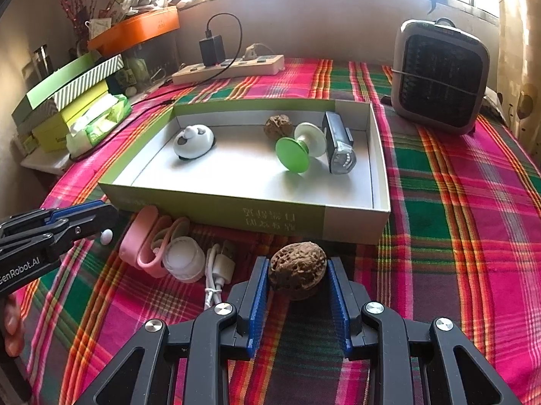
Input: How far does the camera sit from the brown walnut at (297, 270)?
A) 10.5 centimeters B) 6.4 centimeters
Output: A
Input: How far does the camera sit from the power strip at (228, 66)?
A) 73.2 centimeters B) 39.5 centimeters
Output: B
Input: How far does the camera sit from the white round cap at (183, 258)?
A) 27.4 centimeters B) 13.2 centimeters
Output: B
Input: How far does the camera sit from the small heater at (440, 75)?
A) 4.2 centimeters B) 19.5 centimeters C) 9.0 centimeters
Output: B
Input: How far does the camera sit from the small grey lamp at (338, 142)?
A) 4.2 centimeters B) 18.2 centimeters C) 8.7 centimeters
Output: B
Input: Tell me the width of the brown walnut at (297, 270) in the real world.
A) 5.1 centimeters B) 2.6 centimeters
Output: B
